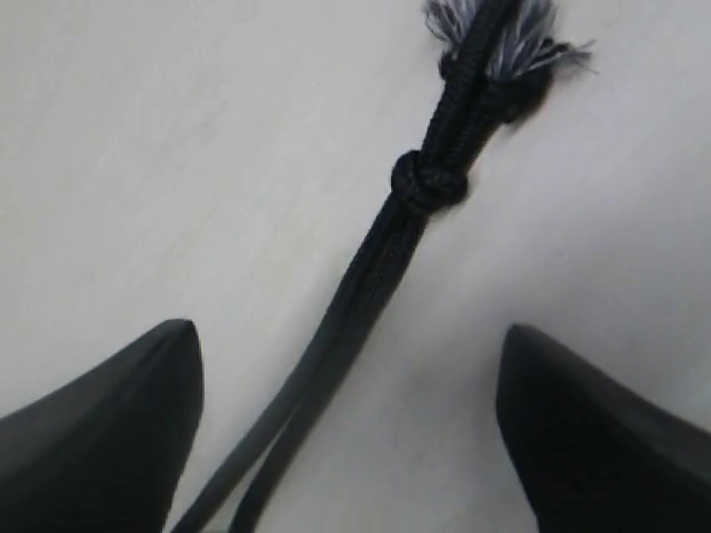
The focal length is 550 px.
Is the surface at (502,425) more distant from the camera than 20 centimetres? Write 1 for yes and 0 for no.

0

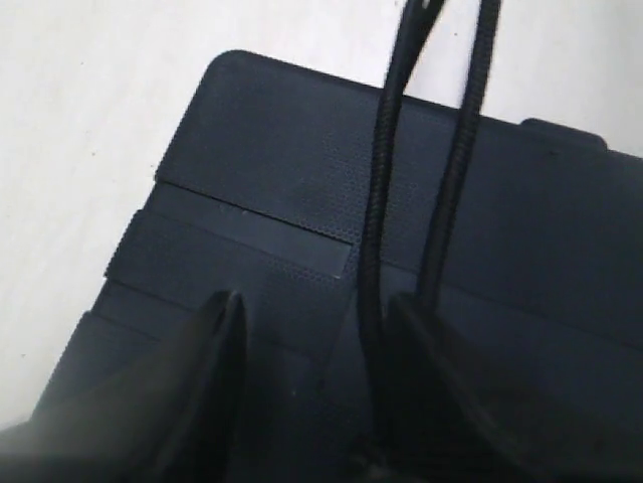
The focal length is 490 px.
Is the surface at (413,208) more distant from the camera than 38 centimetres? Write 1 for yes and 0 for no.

0

